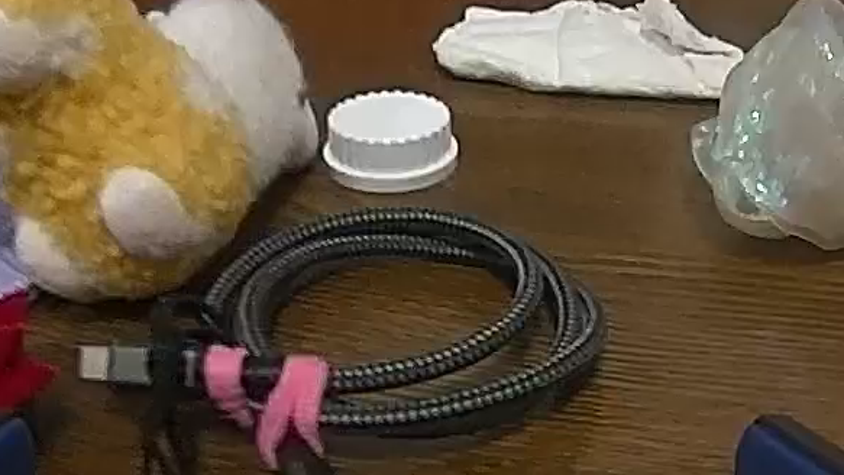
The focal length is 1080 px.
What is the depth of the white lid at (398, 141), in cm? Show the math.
Physical size ≈ 3.8 cm
Edges: (326, 141), (455, 141)
Apparent size = 455 - 326 = 129 px
Distance from the camera = focal length × physical size / apparent size = 1080 × 3.8 / 129 = 31.8 cm
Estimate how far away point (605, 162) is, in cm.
32.9
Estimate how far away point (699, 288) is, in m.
0.267
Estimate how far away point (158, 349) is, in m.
0.209
